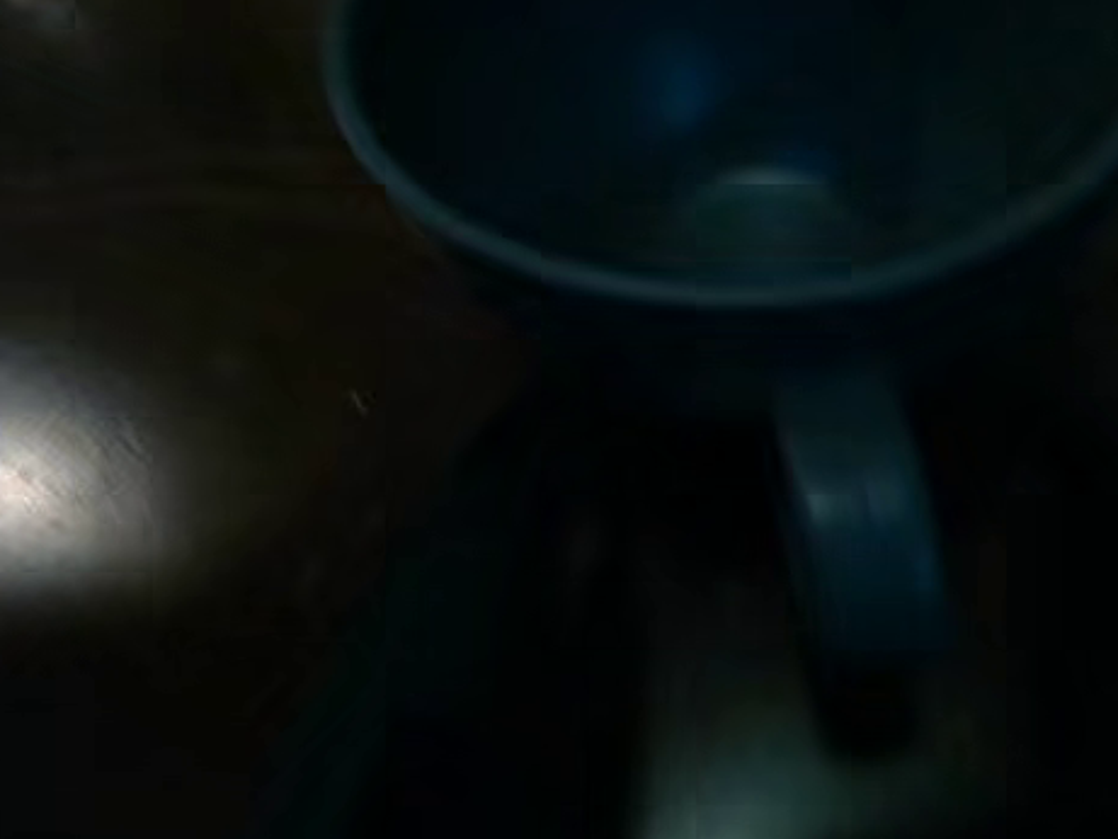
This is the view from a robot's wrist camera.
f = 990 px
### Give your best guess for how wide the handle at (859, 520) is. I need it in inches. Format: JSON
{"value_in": 0.5}

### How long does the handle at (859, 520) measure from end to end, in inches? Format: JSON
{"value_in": 1.0}

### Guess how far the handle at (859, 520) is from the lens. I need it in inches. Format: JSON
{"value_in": 3.4}

